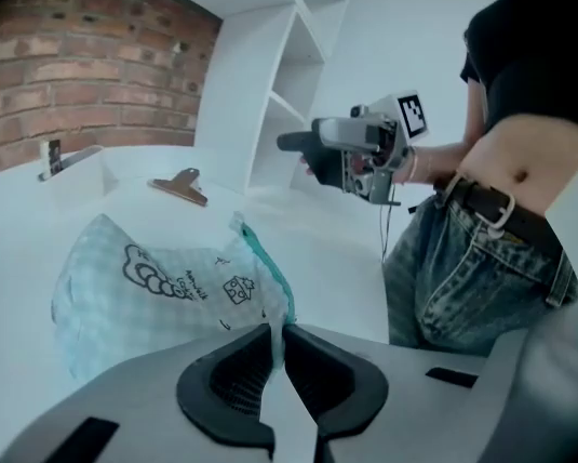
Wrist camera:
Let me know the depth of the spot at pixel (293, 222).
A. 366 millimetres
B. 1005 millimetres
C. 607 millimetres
A
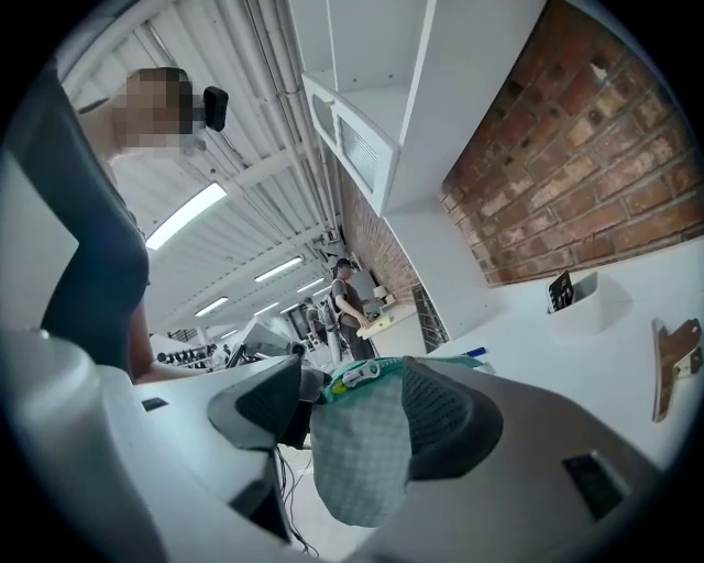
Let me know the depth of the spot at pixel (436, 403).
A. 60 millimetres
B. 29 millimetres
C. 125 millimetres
A
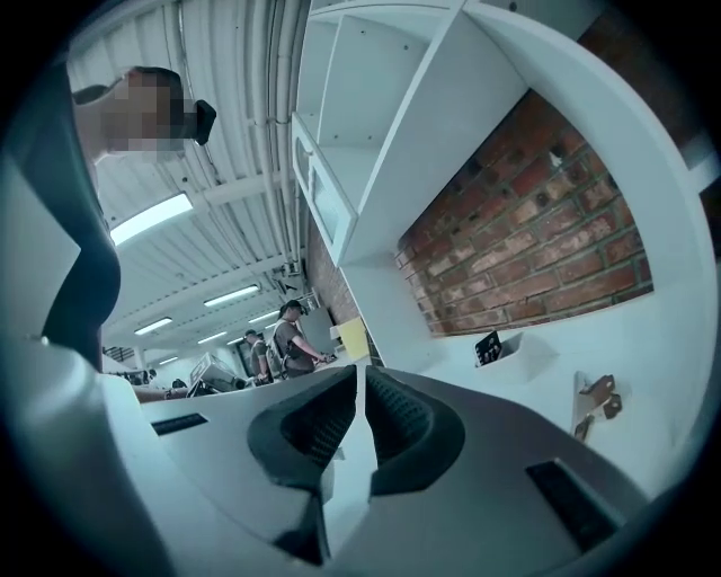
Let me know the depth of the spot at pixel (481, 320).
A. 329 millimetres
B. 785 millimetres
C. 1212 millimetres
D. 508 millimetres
D
